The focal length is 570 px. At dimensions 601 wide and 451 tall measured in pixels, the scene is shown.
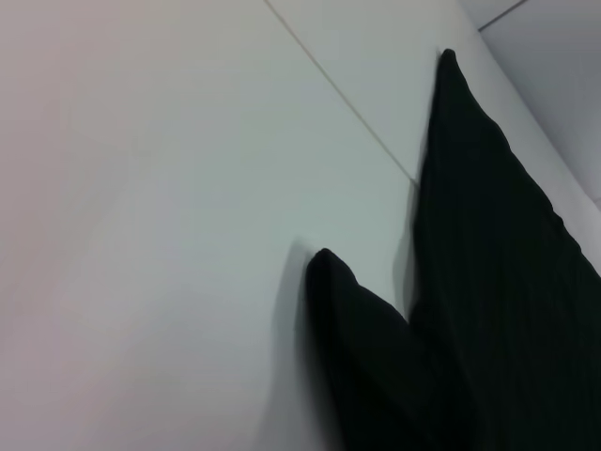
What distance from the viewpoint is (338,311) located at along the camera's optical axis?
9.05 inches

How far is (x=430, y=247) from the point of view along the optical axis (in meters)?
0.35

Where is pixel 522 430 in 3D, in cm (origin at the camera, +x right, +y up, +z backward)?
(13.2, -11.7, -33.5)

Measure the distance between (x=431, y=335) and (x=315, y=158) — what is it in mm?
108

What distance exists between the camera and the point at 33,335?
5.47 inches

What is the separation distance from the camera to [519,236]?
0.51m

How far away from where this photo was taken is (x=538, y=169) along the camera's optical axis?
2.424 feet

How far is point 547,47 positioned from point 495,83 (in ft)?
0.47

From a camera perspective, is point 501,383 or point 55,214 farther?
point 501,383

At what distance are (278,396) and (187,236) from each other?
63 millimetres

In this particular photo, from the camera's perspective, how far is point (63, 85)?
7.23 inches

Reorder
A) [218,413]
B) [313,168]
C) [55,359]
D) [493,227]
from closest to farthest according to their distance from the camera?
1. [55,359]
2. [218,413]
3. [313,168]
4. [493,227]

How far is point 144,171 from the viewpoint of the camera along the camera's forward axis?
194mm

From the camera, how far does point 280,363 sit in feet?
0.67

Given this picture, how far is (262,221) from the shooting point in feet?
0.77

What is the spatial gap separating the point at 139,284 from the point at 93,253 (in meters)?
0.02

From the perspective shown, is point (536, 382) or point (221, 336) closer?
point (221, 336)

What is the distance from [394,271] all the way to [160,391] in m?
0.17

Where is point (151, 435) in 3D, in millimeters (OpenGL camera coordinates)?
(-37, -54, -151)

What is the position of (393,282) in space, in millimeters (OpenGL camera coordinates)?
(52, -28, -300)

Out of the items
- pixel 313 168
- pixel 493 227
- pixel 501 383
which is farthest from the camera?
pixel 493 227

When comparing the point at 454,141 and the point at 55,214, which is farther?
the point at 454,141

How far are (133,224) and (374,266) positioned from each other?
146 mm
